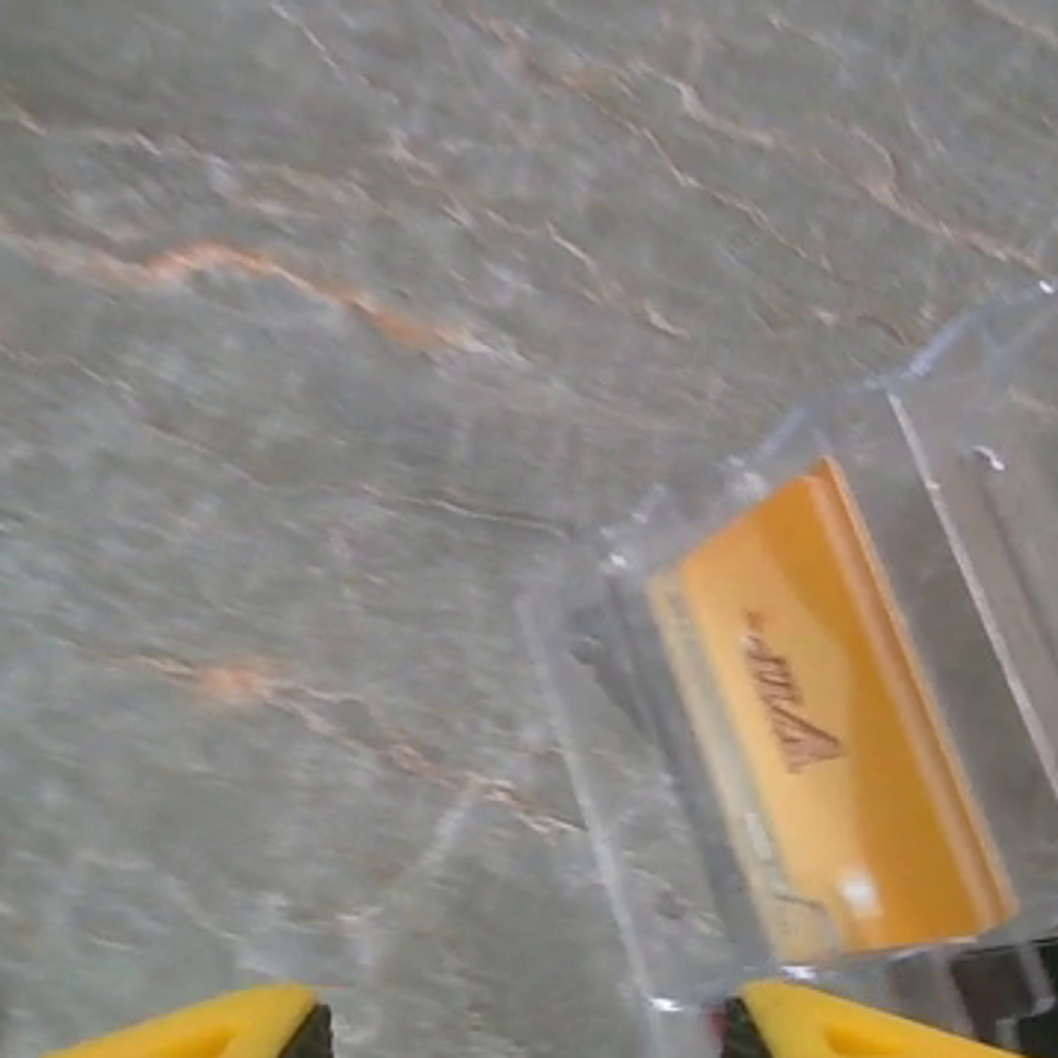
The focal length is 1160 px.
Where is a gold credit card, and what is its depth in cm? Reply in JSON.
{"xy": [861, 846], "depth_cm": 20.0}
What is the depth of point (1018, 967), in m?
0.18
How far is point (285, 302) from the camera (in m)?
0.30
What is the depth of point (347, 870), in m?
0.26
